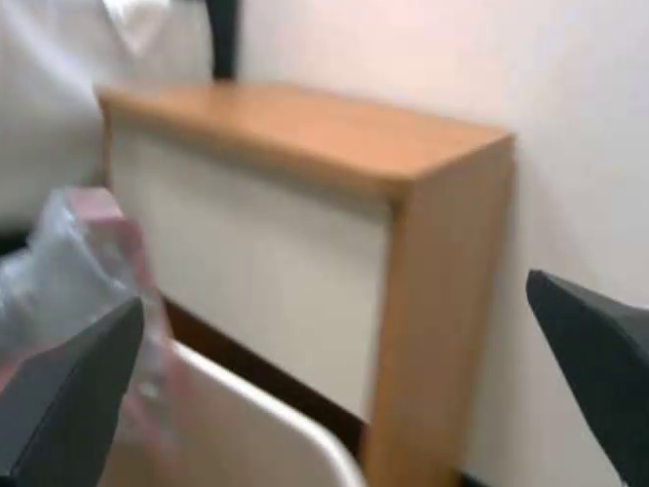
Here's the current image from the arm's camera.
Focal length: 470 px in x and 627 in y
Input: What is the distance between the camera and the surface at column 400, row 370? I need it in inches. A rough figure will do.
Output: approximately 16 inches
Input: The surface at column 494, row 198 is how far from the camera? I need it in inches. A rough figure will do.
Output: approximately 23 inches
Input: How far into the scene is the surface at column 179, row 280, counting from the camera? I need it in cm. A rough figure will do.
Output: approximately 52 centimeters
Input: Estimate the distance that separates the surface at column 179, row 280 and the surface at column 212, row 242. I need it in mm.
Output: approximately 69 millimeters
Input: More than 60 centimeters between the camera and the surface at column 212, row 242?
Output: nope
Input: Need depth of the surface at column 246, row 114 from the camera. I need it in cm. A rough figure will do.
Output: approximately 50 centimeters
